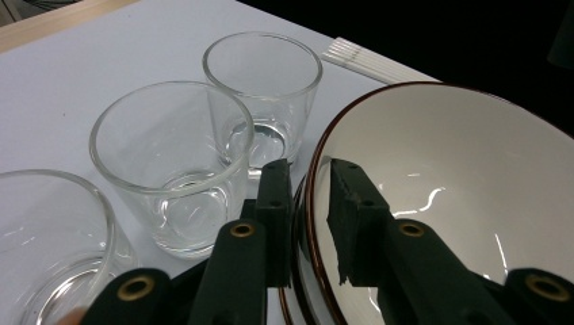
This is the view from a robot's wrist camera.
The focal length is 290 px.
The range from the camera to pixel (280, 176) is 4 inches.
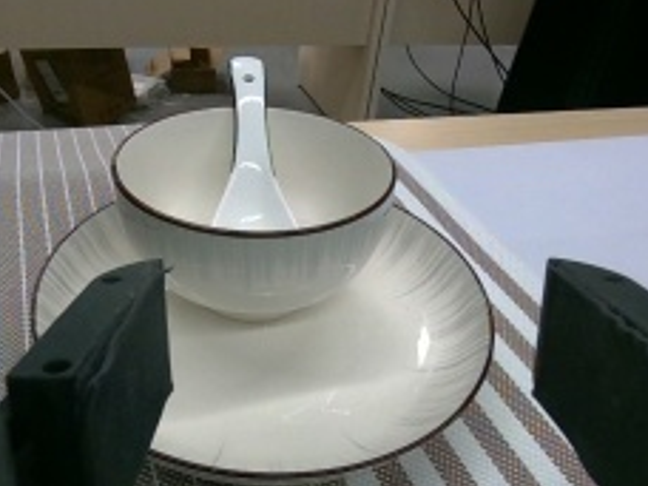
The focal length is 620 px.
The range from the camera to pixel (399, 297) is 11 inches.
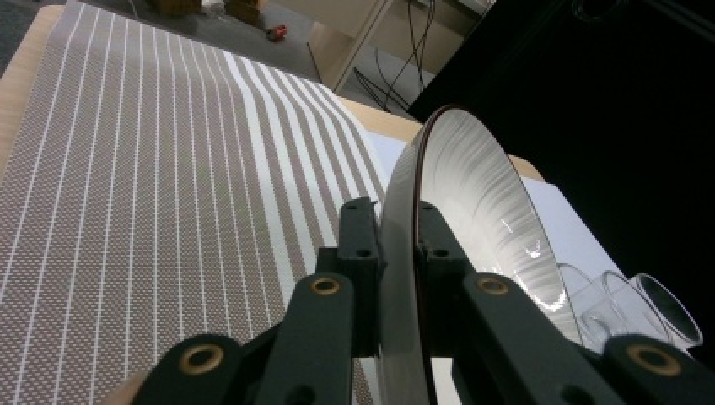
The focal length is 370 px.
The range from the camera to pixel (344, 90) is 80 inches.
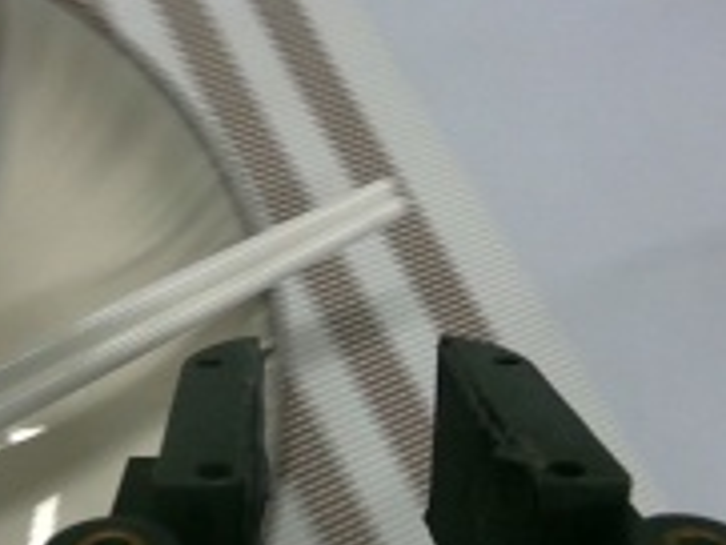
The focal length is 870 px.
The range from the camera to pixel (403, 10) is 9 inches.
